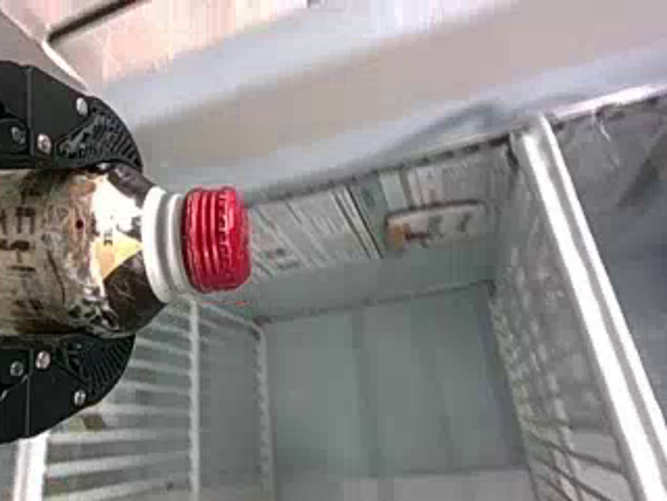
<question>If the bottle near x=51, y=251 were pushed sideways toward the image's nearest edge, would it go right or left?</question>
<answer>left</answer>
<question>To touch the bottle near x=51, y=251 and then the red cap near x=213, y=224, should the gripper travel to the right or left?</question>
<answer>right</answer>
